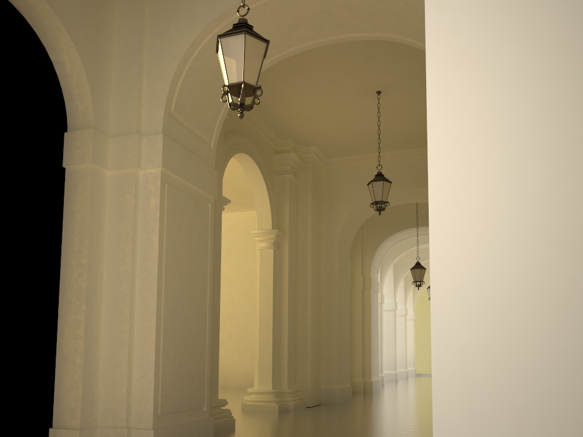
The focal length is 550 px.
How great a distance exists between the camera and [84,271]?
6.43 meters

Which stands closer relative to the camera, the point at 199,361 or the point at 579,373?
the point at 579,373

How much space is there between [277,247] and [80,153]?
7.15 metres

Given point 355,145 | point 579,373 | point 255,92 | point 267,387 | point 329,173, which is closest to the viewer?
point 579,373

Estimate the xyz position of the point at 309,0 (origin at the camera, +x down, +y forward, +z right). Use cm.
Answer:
(-264, 717, 22)

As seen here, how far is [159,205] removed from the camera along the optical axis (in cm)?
676

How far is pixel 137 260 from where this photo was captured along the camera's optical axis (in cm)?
669

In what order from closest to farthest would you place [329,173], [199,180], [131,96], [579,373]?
[579,373]
[131,96]
[199,180]
[329,173]

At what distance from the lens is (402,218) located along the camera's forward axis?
19.0 meters

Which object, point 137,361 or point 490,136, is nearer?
point 490,136

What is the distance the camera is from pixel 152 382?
624 cm

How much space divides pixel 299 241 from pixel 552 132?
13044 mm

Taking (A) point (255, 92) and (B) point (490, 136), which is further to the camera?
(A) point (255, 92)

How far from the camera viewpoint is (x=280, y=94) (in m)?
11.7

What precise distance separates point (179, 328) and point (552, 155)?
6.32 metres

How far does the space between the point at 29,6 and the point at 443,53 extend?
645 cm

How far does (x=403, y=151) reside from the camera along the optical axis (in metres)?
14.6

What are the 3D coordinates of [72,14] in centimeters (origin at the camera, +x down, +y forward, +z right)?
(-233, 674, -254)

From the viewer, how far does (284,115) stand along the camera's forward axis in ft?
41.4

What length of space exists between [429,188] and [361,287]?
17900mm

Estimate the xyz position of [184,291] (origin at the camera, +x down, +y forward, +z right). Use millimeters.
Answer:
(959, 7105, -1402)

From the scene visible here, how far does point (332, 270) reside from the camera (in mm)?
14675

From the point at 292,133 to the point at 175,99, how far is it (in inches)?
256
